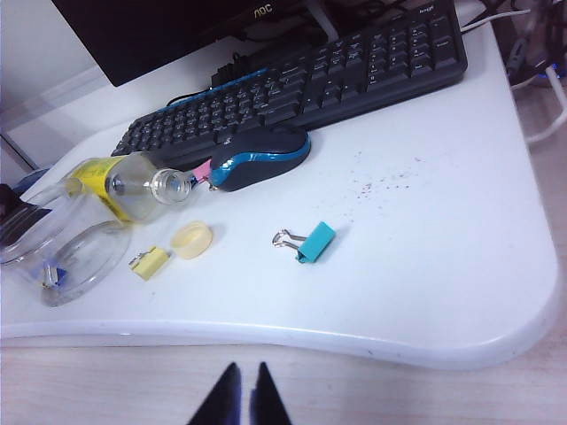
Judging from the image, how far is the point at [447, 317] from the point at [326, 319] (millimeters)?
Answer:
about 61 mm
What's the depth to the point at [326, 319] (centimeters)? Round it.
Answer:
about 21 cm
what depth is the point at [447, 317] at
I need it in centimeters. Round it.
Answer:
about 18 cm
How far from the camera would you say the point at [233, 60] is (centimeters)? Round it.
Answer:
about 58 cm
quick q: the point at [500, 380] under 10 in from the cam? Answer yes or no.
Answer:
yes
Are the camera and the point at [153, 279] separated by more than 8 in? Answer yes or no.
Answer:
yes
